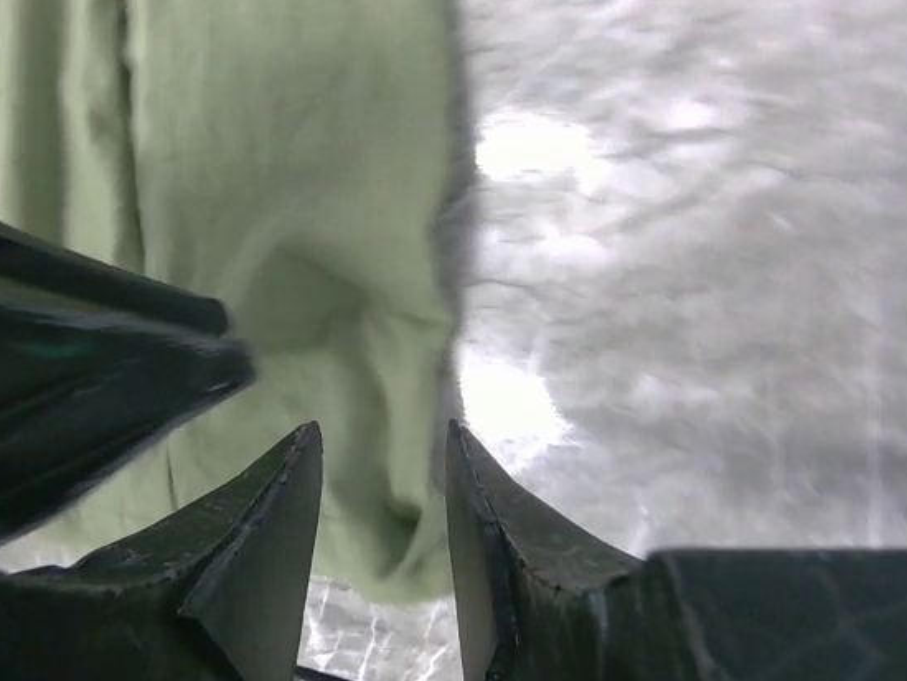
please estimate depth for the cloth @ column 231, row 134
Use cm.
24.6

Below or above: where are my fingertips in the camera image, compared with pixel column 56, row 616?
above

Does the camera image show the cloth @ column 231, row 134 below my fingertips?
no

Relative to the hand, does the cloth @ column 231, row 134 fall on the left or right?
left

